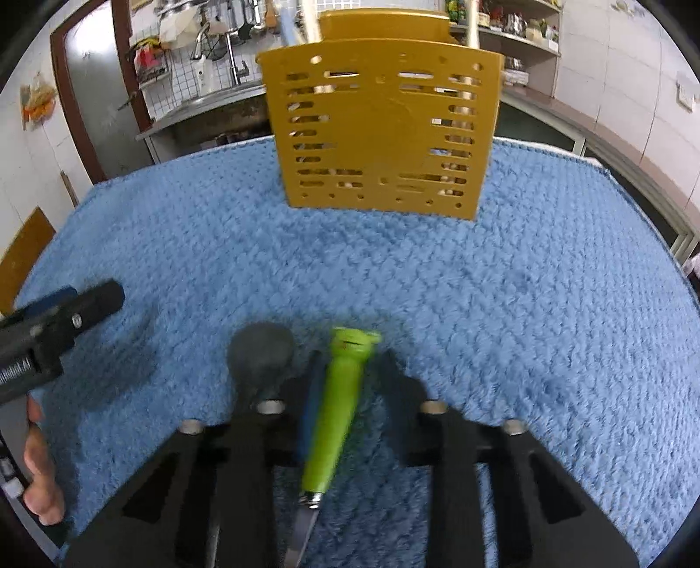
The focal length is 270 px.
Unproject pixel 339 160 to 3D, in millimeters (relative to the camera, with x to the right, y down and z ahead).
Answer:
(-8, -89, 175)

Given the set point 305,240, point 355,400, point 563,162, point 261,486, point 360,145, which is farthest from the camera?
point 563,162

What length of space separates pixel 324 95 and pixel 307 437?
0.180 metres

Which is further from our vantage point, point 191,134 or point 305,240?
point 191,134

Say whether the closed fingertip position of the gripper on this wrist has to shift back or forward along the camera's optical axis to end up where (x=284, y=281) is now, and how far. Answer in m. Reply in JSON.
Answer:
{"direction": "forward", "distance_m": 0.035}

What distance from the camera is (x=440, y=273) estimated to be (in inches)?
6.35

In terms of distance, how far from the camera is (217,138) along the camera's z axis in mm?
887

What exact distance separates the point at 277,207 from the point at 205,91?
1407 millimetres

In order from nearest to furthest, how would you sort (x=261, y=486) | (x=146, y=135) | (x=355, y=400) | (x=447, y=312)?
1. (x=261, y=486)
2. (x=355, y=400)
3. (x=447, y=312)
4. (x=146, y=135)

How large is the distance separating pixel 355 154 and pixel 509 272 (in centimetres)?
13.1

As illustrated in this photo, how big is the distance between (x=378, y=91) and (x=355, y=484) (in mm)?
207

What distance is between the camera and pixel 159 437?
0.334 feet

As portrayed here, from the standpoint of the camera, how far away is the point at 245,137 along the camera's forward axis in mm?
996

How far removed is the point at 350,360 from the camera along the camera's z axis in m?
0.119

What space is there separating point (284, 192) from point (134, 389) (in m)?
0.202

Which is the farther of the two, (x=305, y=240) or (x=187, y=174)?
(x=187, y=174)

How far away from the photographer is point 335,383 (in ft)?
0.370

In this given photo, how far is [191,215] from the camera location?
224 millimetres

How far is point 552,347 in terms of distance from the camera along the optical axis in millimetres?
122

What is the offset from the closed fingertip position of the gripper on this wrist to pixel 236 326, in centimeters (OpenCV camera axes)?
(-6.7, -1.4, 1.6)

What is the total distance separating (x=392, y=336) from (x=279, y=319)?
0.205 ft

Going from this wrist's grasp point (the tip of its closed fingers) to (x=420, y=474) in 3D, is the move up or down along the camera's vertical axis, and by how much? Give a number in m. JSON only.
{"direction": "down", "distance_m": 0.044}

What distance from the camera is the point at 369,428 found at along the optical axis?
108 mm

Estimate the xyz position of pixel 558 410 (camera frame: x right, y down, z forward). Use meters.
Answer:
(0.109, 0.064, 0.099)

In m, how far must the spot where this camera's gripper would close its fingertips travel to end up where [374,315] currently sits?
0.029

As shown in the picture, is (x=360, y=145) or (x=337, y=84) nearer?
(x=337, y=84)

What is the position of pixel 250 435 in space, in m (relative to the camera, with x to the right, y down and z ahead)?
(-0.028, 0.042, 0.064)
